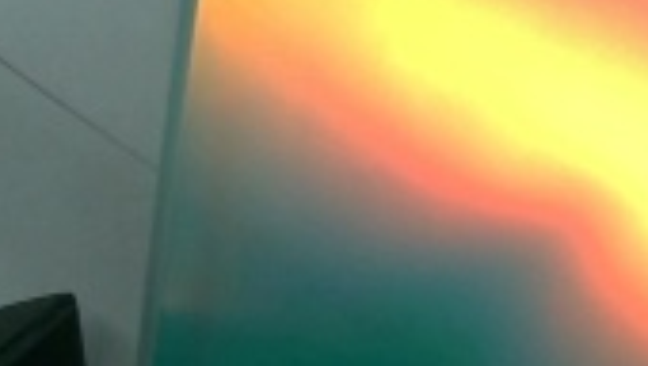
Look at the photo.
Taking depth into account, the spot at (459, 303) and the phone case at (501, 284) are 0.2 inches apart.
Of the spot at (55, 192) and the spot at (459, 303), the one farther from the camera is the spot at (55, 192).
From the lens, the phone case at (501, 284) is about 3.4 inches away.
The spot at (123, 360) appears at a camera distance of 4.0 inches.
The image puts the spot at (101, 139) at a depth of 4.2 inches.
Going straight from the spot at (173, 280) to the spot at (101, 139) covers 0.8 inches.
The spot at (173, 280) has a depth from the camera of 4.0 inches.
